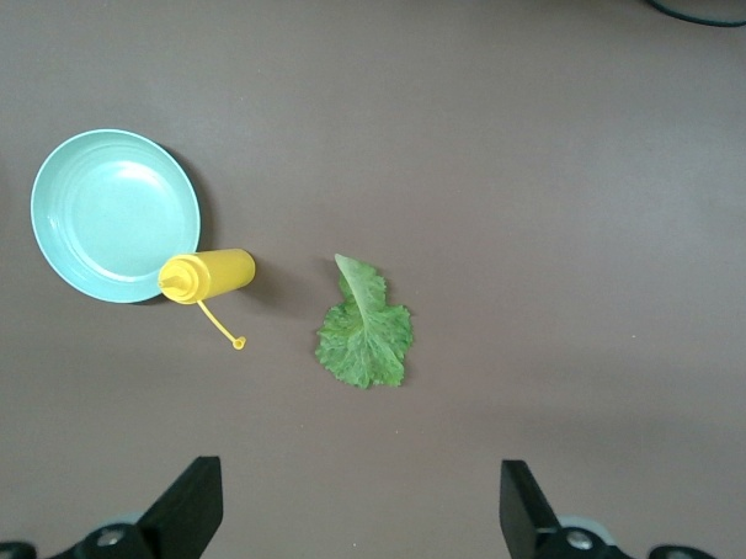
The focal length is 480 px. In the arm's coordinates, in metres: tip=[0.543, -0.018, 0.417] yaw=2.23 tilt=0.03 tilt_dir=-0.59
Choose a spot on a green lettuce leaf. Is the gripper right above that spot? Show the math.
Green lettuce leaf: pixel (364, 335)
Spot straight below the gripper: (396, 303)
Gap right in the picture ≈ -0.037 m
Gap up in the picture ≈ -0.036 m
Picture right, in the arm's axes = (cos(yaw), sin(yaw)) = (cos(2.23), sin(2.23)) = (-0.612, 0.790)
Picture up, in the arm's axes = (-sin(yaw), cos(yaw)) = (-0.790, -0.612)
Move = gap right × picture right + gap up × picture up = -0.037 × (-0.612, 0.790) + (-0.036) × (-0.790, -0.612) = (0.051, -0.007) m
Goal = tip + move = (0.543, -0.018) + (0.051, -0.007) = (0.594, -0.025) m
Distance to move = √(0.051² + (-0.007)²) = 0.051 m
Lined up (within 0.02 m)? 0.051 ≥ 0.02, so no
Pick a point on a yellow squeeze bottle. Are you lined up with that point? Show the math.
Yellow squeeze bottle: pixel (195, 277)
Spot straight below the gripper: (396, 303)
Gap right in the picture ≈ -0.180 m
Gap up in the picture ≈ 0.044 m
Picture right, in the arm's axes = (cos(yaw), sin(yaw)) = (cos(2.23), sin(2.23)) = (-0.612, 0.790)
Picture up, in the arm's axes = (-sin(yaw), cos(yaw)) = (-0.790, -0.612)
Move = gap right × picture right + gap up × picture up = -0.180 × (-0.612, 0.790) + 0.044 × (-0.790, -0.612) = (0.075, -0.169) m
Goal = tip + move = (0.543, -0.018) + (0.075, -0.169) = (0.618, -0.187) m
Distance to move = √(0.075² + (-0.169)²) = 0.185 m
Lined up (within 0.02 m)? 0.185 ≥ 0.02, so no
